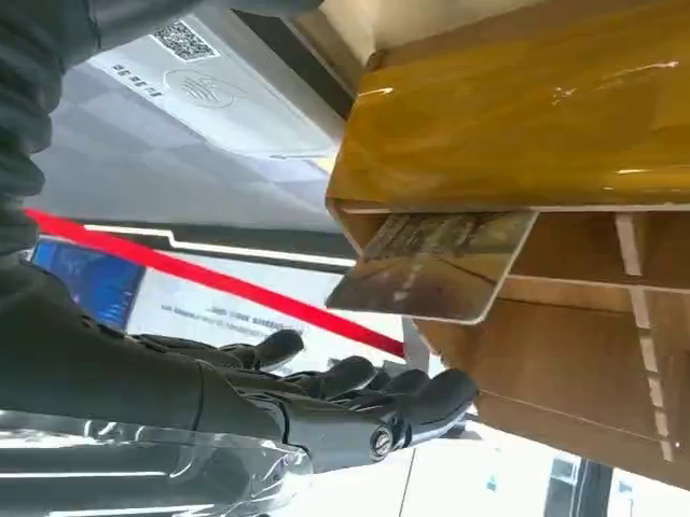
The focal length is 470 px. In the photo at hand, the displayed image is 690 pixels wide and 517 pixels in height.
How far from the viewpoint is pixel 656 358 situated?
0.490 feet

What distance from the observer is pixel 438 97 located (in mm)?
157

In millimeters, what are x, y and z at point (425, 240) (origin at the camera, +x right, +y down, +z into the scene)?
(24, -5, 140)

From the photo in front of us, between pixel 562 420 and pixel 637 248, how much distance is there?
139mm

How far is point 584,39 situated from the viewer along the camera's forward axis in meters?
0.13

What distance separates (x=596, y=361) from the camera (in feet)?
0.69

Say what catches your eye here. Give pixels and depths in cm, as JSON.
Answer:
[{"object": "card", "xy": [432, 265], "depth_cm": 12.9}]

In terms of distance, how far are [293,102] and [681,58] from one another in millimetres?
130

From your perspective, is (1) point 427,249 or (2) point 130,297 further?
(2) point 130,297

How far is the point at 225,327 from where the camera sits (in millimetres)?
4128

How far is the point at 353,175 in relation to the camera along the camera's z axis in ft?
0.56

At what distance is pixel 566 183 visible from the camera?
0.386ft

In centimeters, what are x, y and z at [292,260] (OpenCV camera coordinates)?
(-43.1, 1.4, 388.0)

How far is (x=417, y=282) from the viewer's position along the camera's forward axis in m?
0.13

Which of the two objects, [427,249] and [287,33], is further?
[287,33]

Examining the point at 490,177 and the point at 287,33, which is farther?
the point at 287,33

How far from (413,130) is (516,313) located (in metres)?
0.13

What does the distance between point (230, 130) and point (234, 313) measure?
404.0cm
